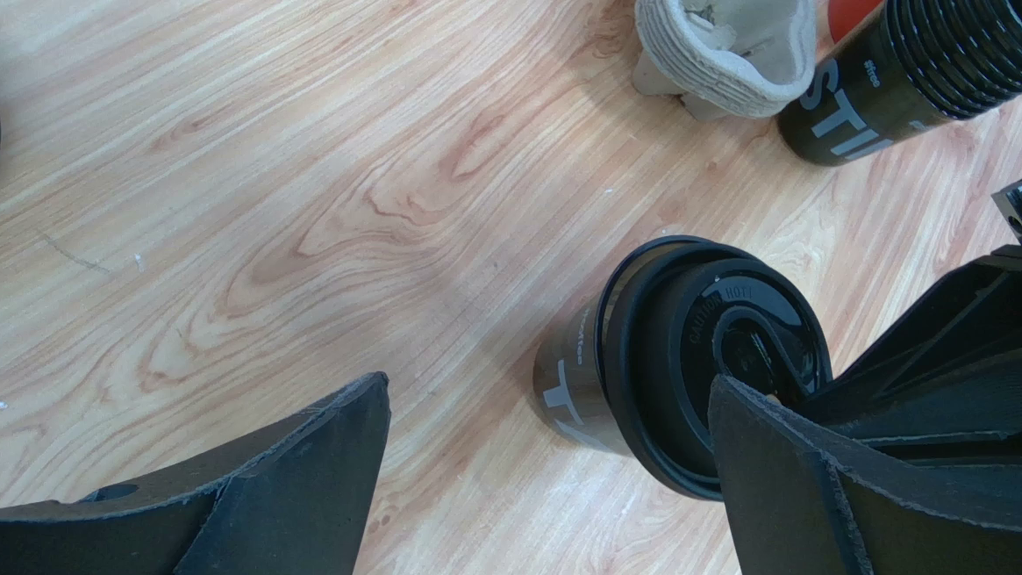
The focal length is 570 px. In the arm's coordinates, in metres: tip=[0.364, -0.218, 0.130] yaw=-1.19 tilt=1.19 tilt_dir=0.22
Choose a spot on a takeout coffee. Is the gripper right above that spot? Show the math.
Takeout coffee: pixel (693, 362)
Spot straight below the gripper: (449, 432)
Offset right in the image ≈ 0.052 m
Offset up in the image ≈ 0.015 m
Image right, in the arm's axes = (cos(yaw), sin(yaw)) = (cos(-1.19), sin(-1.19)) = (0.372, -0.928)
Image up, in the arm's axes = (-sin(yaw), cos(yaw)) = (0.928, 0.372)
Move = offset right × image right + offset up × image up = 0.052 × (0.372, -0.928) + 0.015 × (0.928, 0.372) = (0.033, -0.043) m
Target = tip + move = (0.364, -0.218) + (0.033, -0.043) = (0.397, -0.261) m
Distance to move = √(0.033² + (-0.043)²) = 0.054 m
Lined up (within 0.02 m)? 0.054 ≥ 0.02, so no
